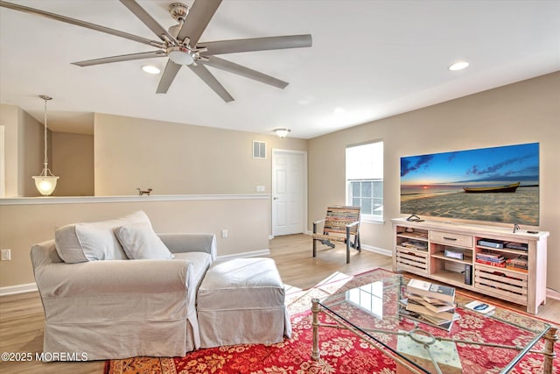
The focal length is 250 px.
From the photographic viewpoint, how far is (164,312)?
171 centimetres

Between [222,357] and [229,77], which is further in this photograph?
[229,77]

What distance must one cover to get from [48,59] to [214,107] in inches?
71.4

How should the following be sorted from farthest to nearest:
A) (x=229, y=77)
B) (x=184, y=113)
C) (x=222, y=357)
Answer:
(x=184, y=113) > (x=229, y=77) > (x=222, y=357)

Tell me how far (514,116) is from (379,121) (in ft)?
5.99

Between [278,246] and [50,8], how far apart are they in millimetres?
4221

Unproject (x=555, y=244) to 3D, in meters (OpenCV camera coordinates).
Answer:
(2.81, 0.59, 2.53)

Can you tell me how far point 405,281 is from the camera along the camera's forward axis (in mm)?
2213

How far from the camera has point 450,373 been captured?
1.19 m

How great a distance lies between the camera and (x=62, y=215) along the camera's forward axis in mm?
2992

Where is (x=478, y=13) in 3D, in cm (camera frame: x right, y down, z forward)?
(133, -116, 166)

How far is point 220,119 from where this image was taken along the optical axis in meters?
4.34

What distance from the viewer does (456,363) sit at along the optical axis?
1.25m

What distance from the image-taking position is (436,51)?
6.97ft

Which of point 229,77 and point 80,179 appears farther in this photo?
point 80,179

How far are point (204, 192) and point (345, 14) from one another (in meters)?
3.89

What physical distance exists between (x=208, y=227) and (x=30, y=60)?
2.63 meters

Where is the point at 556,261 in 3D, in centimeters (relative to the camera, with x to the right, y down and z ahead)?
(282, 76, 253)

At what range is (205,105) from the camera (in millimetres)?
3576

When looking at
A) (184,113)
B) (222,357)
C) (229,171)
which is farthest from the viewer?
(229,171)

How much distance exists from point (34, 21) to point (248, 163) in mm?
3771

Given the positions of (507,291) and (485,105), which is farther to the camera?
(485,105)

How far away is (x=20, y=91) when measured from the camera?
2.99 metres
